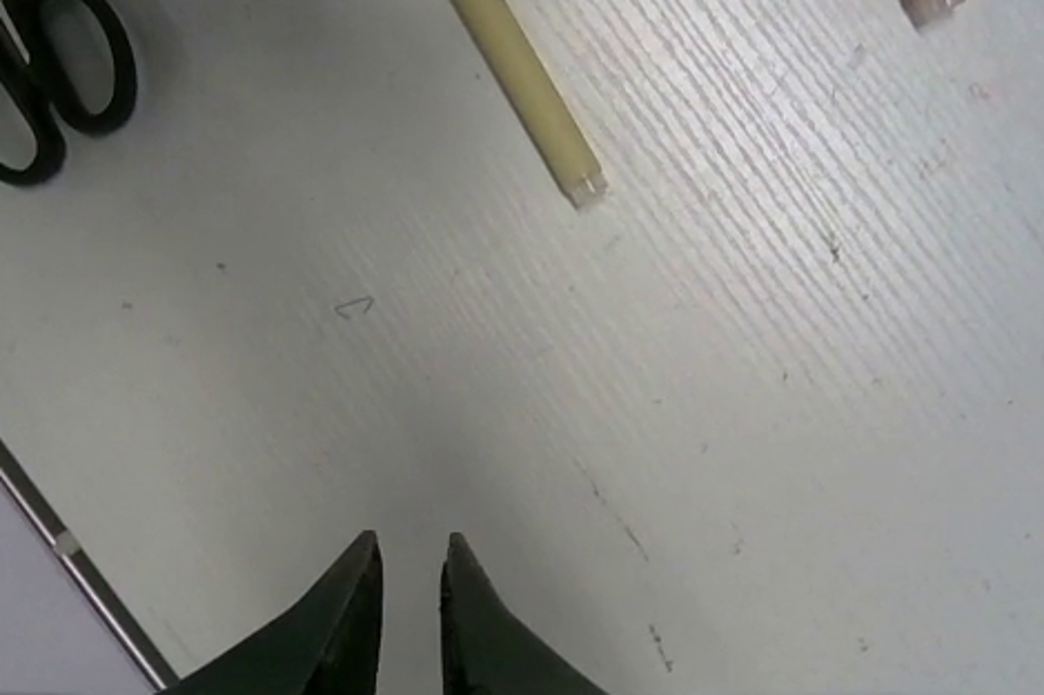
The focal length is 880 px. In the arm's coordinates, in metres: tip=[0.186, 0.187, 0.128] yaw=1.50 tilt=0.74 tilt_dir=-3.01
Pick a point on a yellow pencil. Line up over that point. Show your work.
Yellow pencil: at (504, 52)
Going straight down, the gripper lands at: (498, 446)
Gap right in the picture ~ 0.001 m
Gap up in the picture ~ 0.110 m
Picture right, in the arm's axes = (cos(yaw), sin(yaw)) = (cos(1.50), sin(1.50)) = (0.071, 0.997)
Picture up, in the arm's axes = (-sin(yaw), cos(yaw)) = (-0.997, 0.071)
Move = gap right * picture right + gap up * picture up = 0.001 * (0.071, 0.997) + 0.110 * (-0.997, 0.071) = (-0.110, 0.009) m
Goal = tip + move = (0.186, 0.187) + (-0.110, 0.009) = (0.076, 0.196) m
Length of the move = sqrt((-0.110)**2 + 0.009**2) = 0.110 m
Already lined up (within 0.02 m)? 0.110 >= 0.02, so no
